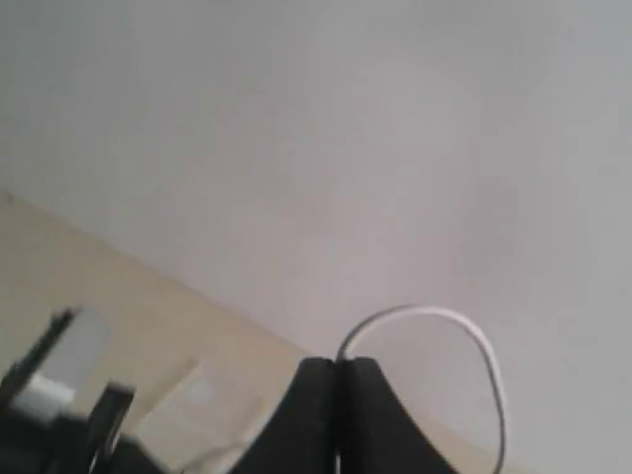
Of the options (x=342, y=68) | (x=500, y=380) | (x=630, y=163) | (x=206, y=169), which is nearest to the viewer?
(x=630, y=163)

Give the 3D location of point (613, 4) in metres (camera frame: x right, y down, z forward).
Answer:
(0.236, -0.184, 0.485)

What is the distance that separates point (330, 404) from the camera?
9.7 centimetres

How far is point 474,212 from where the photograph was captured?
634 mm

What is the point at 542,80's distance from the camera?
21.22 inches

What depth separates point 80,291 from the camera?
35.77 inches

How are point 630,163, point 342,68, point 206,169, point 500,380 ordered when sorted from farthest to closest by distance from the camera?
point 206,169 > point 500,380 > point 342,68 > point 630,163

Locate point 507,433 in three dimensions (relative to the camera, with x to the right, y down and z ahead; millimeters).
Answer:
(231, 237, 747)

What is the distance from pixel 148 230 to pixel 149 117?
185mm

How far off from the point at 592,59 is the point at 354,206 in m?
0.295

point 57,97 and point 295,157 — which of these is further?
point 57,97

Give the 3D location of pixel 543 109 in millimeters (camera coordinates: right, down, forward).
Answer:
(204, -114, 550)

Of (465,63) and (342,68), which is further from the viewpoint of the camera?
(342,68)

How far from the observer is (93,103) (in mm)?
851

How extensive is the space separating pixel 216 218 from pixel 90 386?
10.22 inches

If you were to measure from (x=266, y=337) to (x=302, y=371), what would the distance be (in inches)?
31.76

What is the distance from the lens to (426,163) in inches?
25.00

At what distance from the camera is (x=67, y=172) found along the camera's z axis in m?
0.950

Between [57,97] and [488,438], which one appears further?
[57,97]

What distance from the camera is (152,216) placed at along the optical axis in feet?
2.958

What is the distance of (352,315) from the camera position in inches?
31.29

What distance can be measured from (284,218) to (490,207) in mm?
267

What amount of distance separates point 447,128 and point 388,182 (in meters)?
0.095
